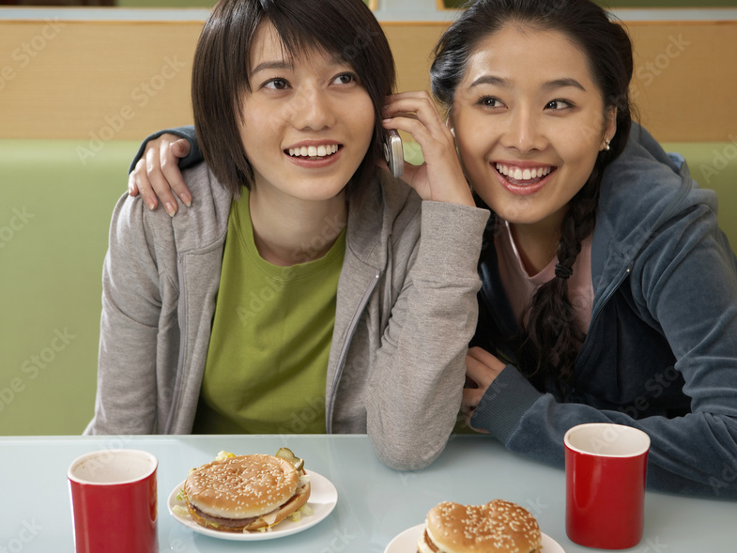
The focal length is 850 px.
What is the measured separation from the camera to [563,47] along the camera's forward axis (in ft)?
3.92

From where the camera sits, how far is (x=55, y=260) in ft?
5.35

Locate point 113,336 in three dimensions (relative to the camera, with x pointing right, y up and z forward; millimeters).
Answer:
(-374, -88, 1244)

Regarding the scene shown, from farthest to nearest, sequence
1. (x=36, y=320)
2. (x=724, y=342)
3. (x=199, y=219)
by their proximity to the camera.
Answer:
(x=36, y=320) → (x=199, y=219) → (x=724, y=342)

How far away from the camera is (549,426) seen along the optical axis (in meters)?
1.00

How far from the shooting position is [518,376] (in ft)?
3.58

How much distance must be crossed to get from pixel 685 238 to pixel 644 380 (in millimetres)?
263

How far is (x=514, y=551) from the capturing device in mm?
754

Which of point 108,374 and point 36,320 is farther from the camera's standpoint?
point 36,320

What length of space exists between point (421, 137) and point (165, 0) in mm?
2301

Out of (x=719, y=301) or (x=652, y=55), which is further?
(x=652, y=55)

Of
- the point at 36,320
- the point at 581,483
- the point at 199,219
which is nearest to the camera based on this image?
the point at 581,483

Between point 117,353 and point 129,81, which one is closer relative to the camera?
point 117,353

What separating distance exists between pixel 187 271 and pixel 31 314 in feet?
1.94

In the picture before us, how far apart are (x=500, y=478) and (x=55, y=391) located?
3.44 feet

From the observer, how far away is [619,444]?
34.0 inches

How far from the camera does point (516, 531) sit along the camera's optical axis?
77 cm

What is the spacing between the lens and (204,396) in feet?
4.36

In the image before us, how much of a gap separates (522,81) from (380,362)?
0.44m

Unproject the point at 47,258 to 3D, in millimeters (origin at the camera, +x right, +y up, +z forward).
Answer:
(-616, 34, 1629)

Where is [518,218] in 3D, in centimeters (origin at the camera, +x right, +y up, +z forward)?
(22, 8, 122)

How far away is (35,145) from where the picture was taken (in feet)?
5.30

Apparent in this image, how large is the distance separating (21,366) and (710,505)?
4.25ft
